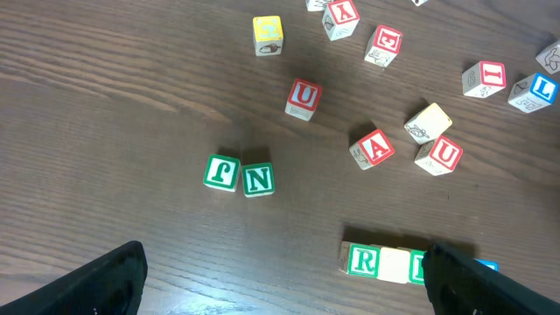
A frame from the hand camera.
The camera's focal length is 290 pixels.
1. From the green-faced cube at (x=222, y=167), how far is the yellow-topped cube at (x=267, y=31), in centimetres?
16
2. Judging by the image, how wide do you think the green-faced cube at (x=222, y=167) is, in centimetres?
3
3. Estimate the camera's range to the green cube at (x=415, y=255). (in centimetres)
27
